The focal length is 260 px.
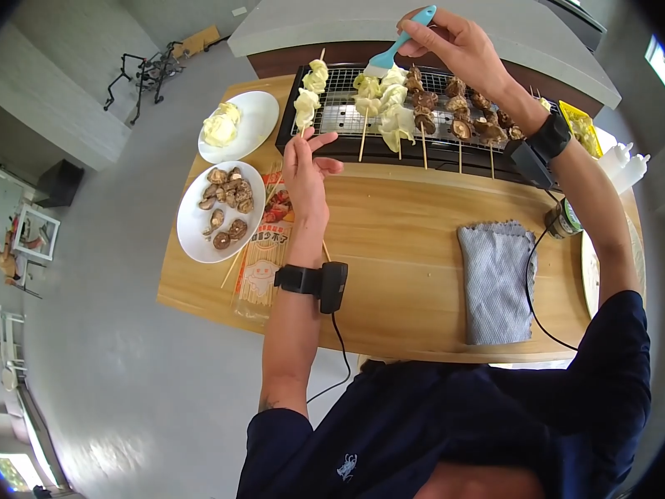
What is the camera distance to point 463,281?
0.361 metres

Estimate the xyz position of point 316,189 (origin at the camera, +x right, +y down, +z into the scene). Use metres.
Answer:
(-0.022, -0.080, 0.338)

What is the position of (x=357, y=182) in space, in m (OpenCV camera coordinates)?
(0.043, -0.116, 0.432)

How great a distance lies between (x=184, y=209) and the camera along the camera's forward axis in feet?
1.489

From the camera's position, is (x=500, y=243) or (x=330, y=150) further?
(x=330, y=150)

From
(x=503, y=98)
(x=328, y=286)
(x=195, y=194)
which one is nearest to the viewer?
(x=503, y=98)

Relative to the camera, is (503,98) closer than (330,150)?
Yes

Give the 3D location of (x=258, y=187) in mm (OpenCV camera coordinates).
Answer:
(-132, -111, 433)

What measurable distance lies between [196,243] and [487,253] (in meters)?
0.520

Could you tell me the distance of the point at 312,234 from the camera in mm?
344

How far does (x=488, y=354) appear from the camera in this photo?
1.020 ft

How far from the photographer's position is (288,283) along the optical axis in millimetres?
339

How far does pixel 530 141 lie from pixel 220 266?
1.683 feet

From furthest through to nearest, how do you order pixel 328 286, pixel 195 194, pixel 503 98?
pixel 195 194, pixel 328 286, pixel 503 98

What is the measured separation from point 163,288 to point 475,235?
0.609m

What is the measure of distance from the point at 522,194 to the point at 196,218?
0.634 m

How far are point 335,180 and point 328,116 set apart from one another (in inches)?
7.85

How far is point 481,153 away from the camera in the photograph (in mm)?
355

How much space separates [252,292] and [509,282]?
425 mm

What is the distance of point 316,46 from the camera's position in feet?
1.705

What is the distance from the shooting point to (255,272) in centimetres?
41.0

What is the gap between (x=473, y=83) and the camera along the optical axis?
0.639 feet

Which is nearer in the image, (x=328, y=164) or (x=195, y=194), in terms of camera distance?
(x=328, y=164)
